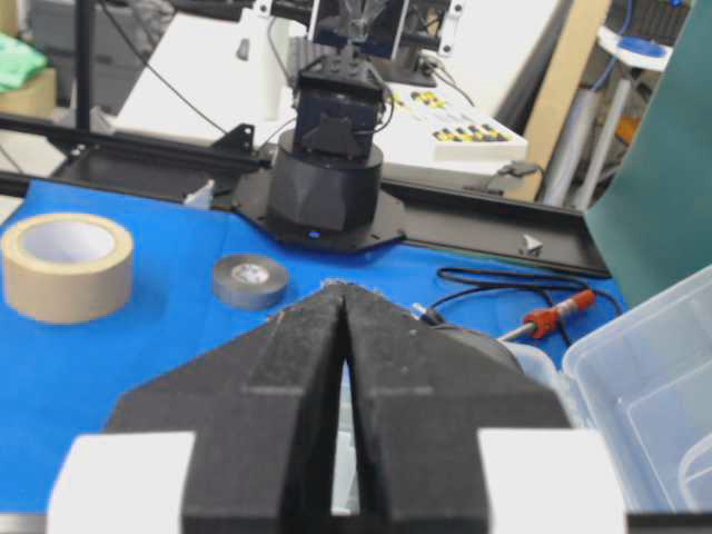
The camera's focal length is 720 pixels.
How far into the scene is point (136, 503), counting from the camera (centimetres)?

7.4 cm.

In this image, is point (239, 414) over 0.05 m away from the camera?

Yes.

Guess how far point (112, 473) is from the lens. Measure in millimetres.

76 mm.

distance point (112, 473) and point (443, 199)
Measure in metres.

0.851 m.

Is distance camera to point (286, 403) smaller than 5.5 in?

Yes.

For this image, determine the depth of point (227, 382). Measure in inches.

3.7 in.

